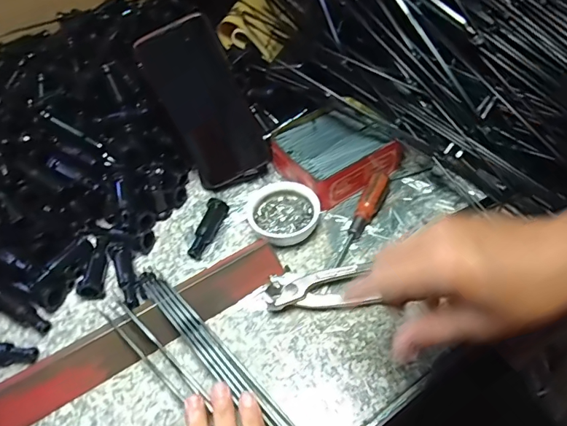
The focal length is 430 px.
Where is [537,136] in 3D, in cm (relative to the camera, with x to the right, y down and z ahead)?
(25.7, -7.8, 43.6)

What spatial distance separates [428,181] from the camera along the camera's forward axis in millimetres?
487

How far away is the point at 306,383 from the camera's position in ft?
1.15

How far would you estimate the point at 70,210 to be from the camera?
45.5cm

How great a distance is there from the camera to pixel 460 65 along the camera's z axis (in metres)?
0.45

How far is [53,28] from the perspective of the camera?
582 mm

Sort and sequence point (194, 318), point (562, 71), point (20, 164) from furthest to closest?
point (20, 164), point (562, 71), point (194, 318)

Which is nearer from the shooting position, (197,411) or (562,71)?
(197,411)

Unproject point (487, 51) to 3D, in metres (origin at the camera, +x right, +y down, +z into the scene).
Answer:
(0.206, -0.162, 0.434)

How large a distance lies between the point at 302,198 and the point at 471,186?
17.9 centimetres

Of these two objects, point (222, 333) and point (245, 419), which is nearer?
point (245, 419)

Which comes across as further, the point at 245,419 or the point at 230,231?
the point at 230,231

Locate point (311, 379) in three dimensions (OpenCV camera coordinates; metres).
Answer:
(0.023, 0.136, 0.352)

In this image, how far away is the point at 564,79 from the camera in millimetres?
409

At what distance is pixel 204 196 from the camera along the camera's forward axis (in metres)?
0.50

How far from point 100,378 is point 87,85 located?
32.9cm

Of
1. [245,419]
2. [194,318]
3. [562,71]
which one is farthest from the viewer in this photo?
[562,71]

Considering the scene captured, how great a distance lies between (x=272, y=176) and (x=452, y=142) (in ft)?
0.66

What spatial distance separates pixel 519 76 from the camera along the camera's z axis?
42.6 cm

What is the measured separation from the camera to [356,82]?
497 mm

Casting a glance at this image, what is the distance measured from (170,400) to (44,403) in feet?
0.33

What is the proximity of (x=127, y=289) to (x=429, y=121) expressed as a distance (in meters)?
0.36

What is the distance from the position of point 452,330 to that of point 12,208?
1.364 ft
